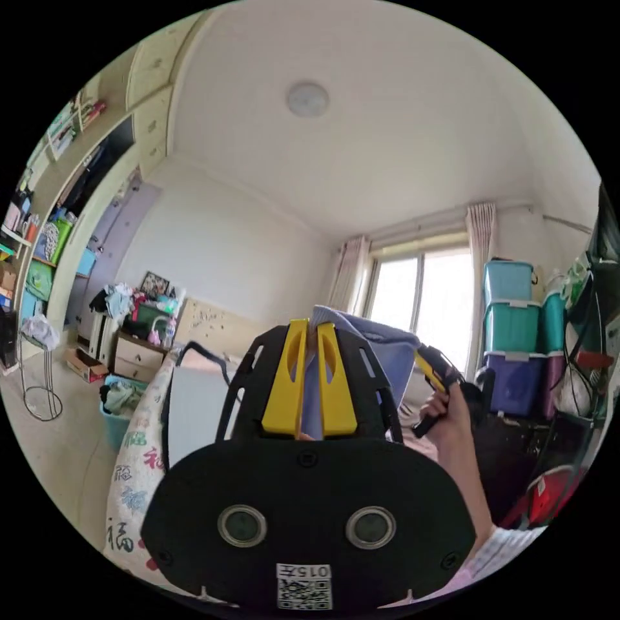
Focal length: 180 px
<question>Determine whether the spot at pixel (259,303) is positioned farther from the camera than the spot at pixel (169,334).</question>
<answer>Yes.</answer>
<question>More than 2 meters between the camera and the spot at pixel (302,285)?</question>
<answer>Yes.</answer>
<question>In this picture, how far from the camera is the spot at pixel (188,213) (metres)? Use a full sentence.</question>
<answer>The image puts the spot at pixel (188,213) at a depth of 2.16 meters.</answer>
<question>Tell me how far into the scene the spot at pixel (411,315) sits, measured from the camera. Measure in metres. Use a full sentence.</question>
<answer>The range from the camera to the spot at pixel (411,315) is 2.31 meters.</answer>
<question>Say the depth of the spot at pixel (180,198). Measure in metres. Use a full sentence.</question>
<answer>In this image, the depth of the spot at pixel (180,198) is roughly 2.04 meters.</answer>
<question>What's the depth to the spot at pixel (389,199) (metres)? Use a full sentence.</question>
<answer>The estimated depth of the spot at pixel (389,199) from the camera is 2.31 meters.</answer>
